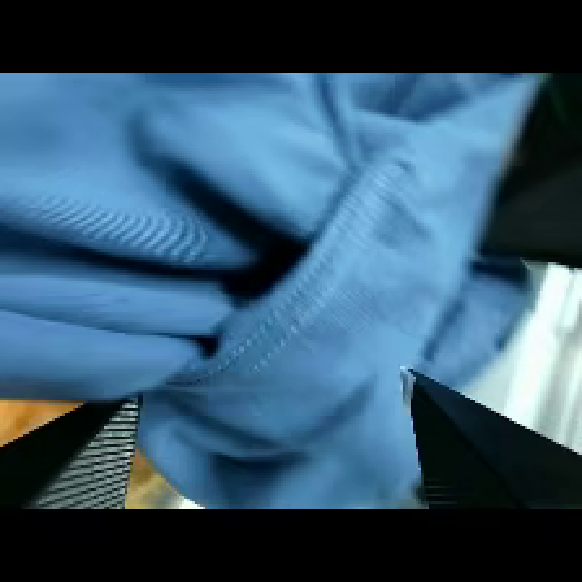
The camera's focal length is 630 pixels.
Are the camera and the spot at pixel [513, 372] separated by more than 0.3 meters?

Yes

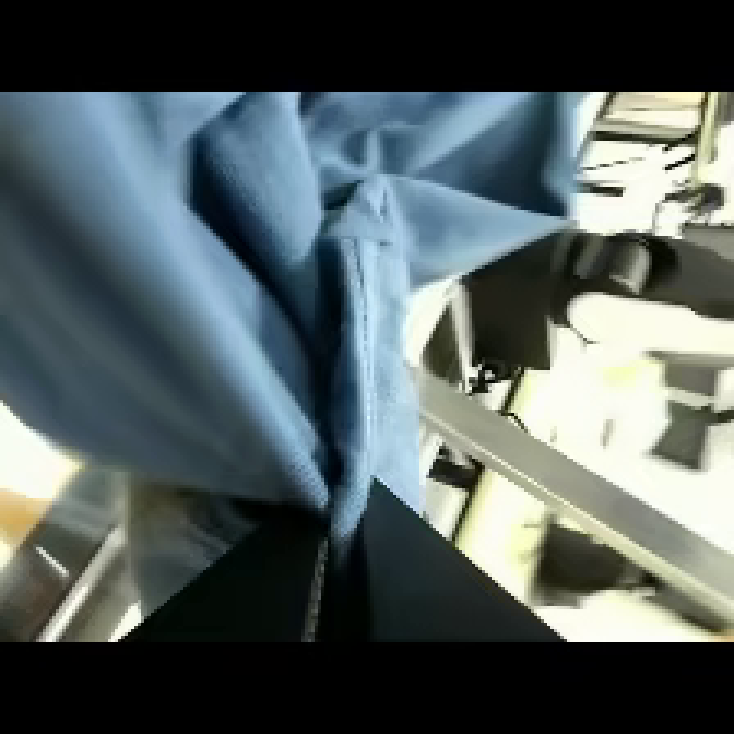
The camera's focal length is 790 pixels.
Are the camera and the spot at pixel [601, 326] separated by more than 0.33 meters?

Yes

